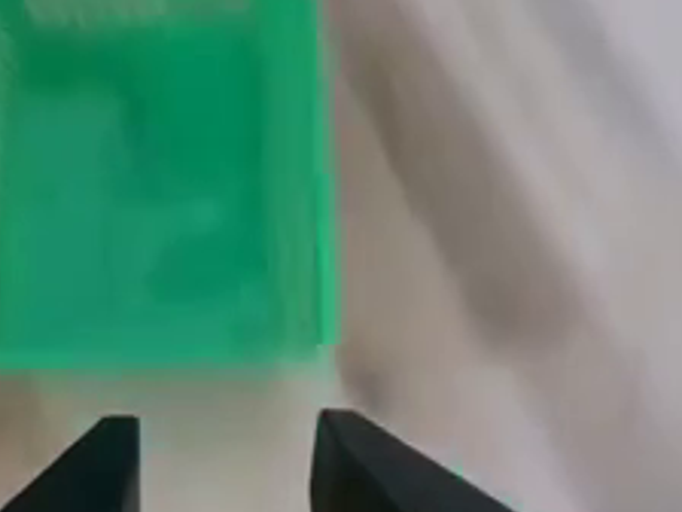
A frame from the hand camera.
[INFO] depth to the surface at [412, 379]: 0.311 m
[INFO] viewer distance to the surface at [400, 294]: 0.321 m
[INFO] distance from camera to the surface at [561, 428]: 0.309 m
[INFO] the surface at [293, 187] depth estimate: 0.307 m
